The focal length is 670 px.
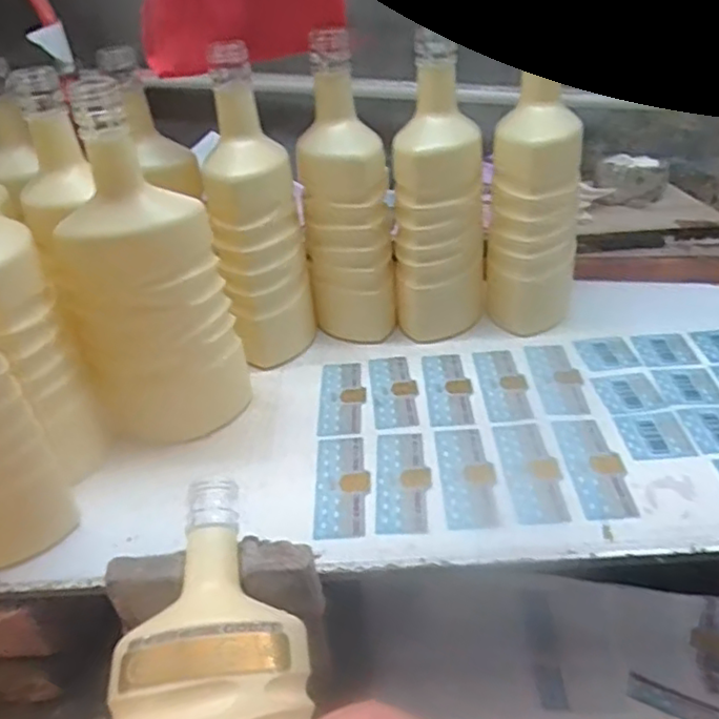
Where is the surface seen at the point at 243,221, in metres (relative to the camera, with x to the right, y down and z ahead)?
(-0.093, -0.110, 0.535)

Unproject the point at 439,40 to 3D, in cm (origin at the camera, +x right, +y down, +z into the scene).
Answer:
(6.1, -24.4, 51.1)

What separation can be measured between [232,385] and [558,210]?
0.302m

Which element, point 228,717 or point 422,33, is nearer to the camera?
point 228,717

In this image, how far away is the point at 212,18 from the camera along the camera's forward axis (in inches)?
19.64

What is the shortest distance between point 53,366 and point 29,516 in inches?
4.77

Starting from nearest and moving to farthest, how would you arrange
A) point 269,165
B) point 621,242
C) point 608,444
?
point 608,444 → point 269,165 → point 621,242

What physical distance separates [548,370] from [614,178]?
37.8cm

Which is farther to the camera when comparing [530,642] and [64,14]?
[64,14]

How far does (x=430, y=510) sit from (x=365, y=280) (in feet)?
0.770

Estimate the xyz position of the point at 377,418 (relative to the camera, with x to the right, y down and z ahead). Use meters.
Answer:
(0.014, 0.047, 0.526)

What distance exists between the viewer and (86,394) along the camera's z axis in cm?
51.7

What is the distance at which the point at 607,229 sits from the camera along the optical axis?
768mm

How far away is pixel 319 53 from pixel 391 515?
14.08 inches

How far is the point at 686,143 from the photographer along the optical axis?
3.053 ft

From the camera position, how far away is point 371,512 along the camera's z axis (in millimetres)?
445

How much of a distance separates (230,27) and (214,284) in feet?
0.641

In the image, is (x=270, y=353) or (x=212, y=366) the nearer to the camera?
(x=212, y=366)

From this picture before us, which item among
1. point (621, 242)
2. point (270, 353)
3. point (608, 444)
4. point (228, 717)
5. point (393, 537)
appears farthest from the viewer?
point (621, 242)

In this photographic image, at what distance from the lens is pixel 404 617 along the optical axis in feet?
1.552

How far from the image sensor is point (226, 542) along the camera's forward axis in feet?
1.269

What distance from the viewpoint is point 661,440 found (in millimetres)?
473

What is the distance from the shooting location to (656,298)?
63.4cm
